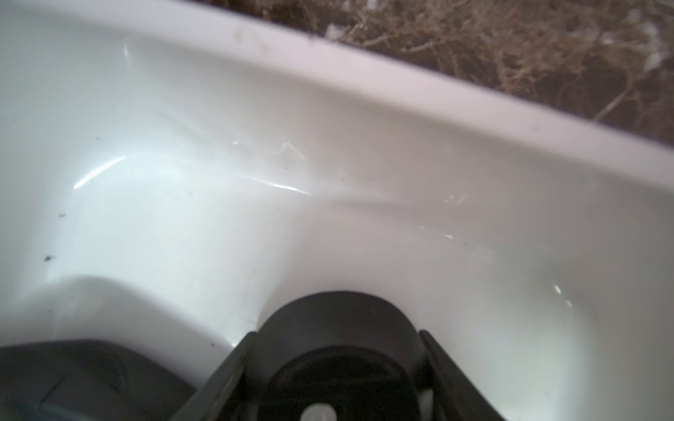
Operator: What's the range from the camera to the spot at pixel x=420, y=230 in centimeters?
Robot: It's 10.1 centimetres away.
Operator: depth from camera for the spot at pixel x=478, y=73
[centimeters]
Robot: 10.0 centimetres from the camera.
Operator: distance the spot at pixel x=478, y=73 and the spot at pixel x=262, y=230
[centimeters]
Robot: Roughly 11.0 centimetres in a straight line.
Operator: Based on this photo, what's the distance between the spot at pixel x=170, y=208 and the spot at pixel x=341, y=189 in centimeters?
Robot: Somewhere around 6.7 centimetres.
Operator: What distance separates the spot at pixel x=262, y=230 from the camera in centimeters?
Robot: 9.6 centimetres or so.
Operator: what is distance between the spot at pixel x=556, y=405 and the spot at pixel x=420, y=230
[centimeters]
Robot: Around 9.5 centimetres.
